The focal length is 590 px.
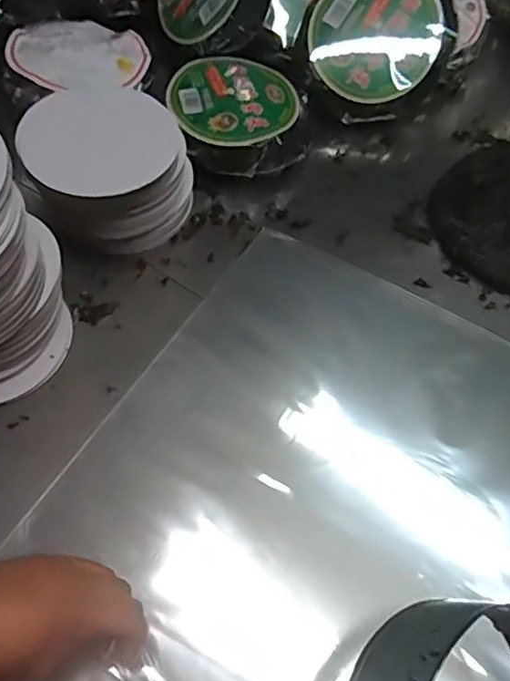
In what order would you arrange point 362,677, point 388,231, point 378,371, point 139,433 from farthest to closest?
point 388,231 → point 378,371 → point 139,433 → point 362,677

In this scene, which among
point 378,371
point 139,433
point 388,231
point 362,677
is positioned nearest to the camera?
point 362,677

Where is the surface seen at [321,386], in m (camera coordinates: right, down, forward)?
(0.059, 0.041, 0.521)

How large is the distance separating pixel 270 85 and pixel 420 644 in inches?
22.16

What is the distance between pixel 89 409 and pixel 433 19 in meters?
0.536

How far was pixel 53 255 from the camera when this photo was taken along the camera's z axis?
0.482m

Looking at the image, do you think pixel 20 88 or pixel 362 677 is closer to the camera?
pixel 362 677

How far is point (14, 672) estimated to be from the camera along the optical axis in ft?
1.044

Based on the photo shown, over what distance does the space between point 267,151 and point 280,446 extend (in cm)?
30.6

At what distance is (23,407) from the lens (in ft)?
1.596

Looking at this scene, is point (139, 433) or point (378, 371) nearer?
point (139, 433)

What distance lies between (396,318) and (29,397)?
338 millimetres

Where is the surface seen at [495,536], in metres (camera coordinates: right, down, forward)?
(0.182, 0.149, 0.441)

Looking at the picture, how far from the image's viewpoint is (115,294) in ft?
1.840

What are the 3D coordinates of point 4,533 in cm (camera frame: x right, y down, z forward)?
(-19.0, 14.6, 42.7)

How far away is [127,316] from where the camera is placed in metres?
0.545

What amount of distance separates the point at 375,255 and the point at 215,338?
0.618ft

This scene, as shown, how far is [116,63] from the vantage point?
64.3 cm

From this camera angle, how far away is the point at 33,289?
45.2 centimetres

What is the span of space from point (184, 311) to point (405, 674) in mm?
359

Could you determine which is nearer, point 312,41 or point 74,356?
point 74,356

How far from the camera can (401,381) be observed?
52.9 cm

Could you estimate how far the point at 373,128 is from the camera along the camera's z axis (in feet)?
2.305
